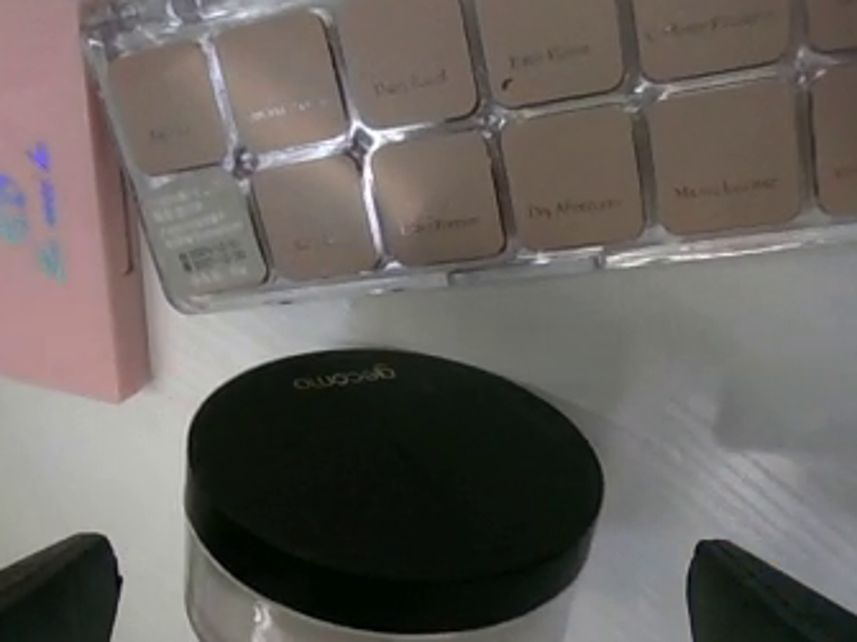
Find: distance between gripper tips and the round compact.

1.4cm

